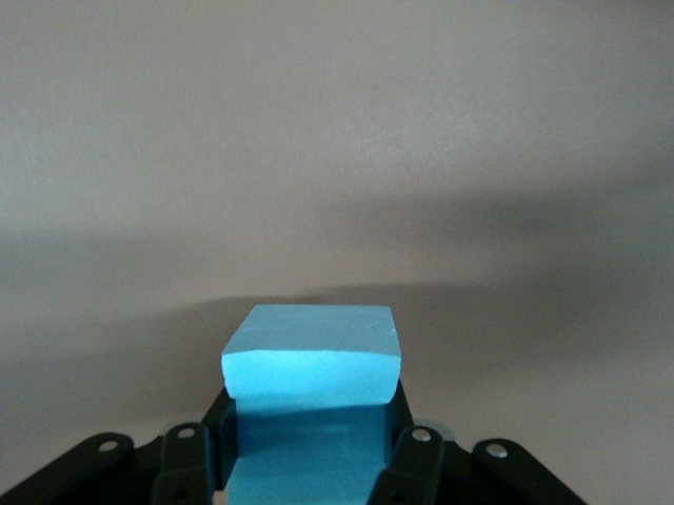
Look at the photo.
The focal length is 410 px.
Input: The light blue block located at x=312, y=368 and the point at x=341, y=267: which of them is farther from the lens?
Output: The point at x=341, y=267.
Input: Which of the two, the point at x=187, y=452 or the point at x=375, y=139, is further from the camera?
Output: The point at x=375, y=139.
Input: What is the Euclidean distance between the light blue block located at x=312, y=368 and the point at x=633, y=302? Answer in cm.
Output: 26.9 centimetres.
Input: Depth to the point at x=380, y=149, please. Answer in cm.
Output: 23.9 centimetres.
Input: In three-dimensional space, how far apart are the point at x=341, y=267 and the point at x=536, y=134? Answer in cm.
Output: 14.8 centimetres.
